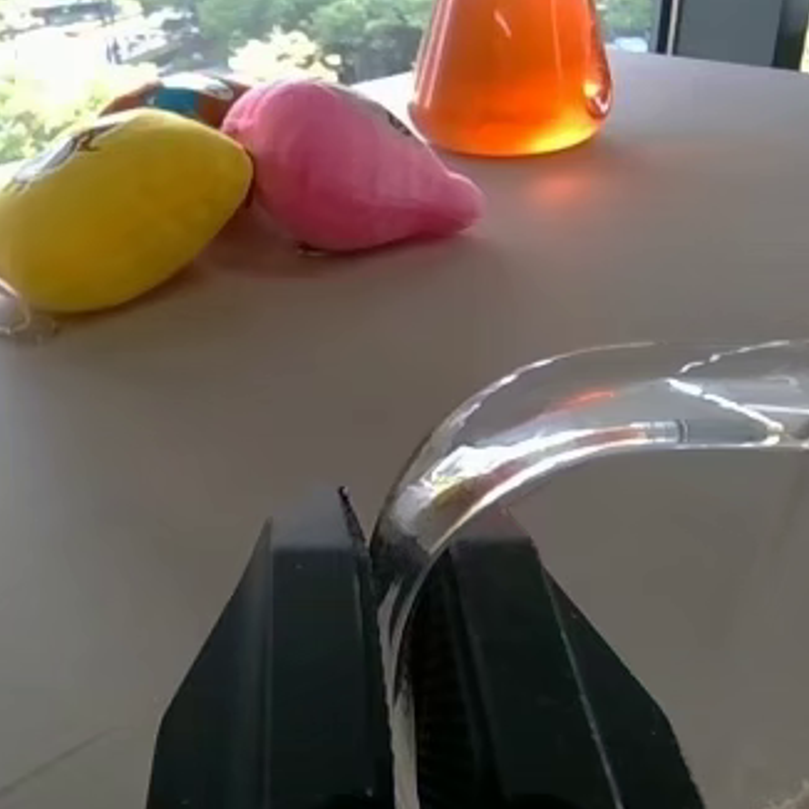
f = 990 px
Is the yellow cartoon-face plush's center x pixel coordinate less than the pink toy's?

yes

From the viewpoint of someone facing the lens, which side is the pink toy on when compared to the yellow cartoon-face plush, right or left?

left

